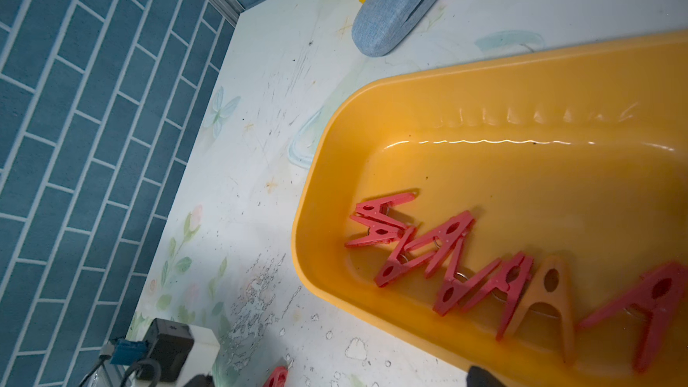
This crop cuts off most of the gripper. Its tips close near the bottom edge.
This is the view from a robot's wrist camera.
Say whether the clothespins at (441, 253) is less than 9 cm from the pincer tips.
No
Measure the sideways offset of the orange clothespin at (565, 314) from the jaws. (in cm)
14.0 cm to the right
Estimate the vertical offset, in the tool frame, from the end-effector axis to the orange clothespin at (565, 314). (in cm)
2.5 cm down
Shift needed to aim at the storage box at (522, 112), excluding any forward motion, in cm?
12.9 cm to the right, then 7.6 cm up
